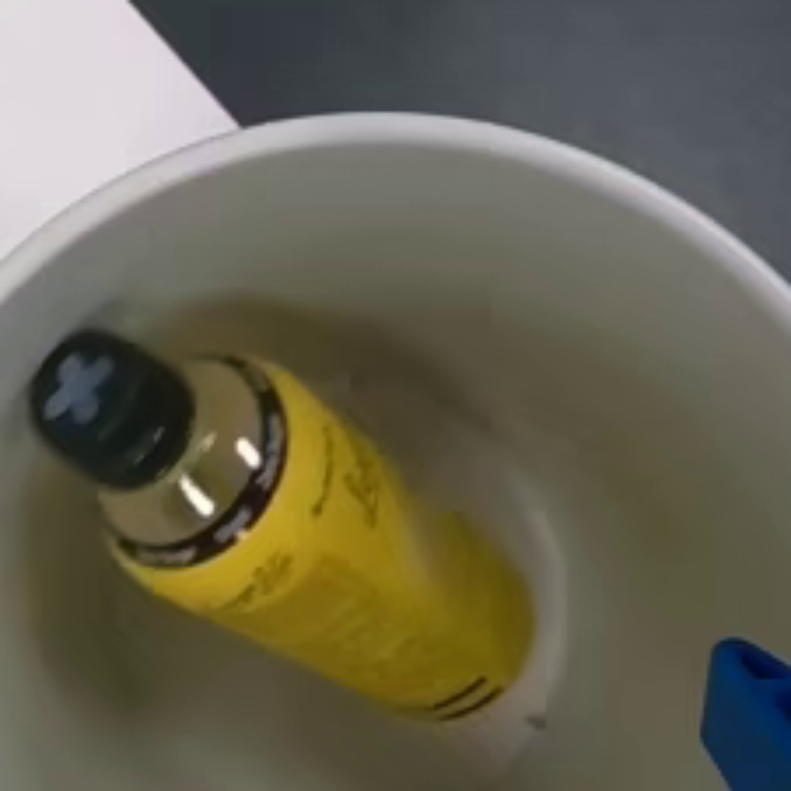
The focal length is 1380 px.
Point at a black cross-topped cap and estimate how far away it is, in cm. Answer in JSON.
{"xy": [106, 407], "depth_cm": 29.9}
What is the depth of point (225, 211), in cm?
29.7
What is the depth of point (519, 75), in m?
1.285
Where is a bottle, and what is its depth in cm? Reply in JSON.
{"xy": [236, 491], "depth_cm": 30.7}
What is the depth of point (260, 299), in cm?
37.7
